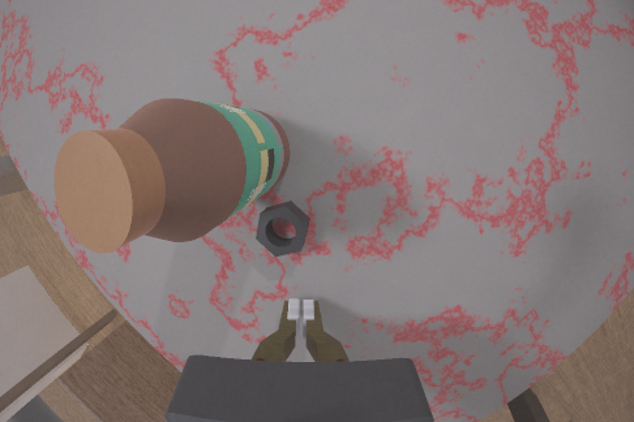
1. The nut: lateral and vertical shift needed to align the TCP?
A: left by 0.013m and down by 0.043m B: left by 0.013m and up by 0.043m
B
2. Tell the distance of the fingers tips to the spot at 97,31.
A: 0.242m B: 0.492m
A
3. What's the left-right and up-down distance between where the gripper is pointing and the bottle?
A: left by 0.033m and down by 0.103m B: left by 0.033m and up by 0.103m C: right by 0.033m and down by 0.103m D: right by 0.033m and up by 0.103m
B
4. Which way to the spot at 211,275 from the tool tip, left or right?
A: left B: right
A
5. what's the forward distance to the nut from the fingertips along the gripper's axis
0.007m
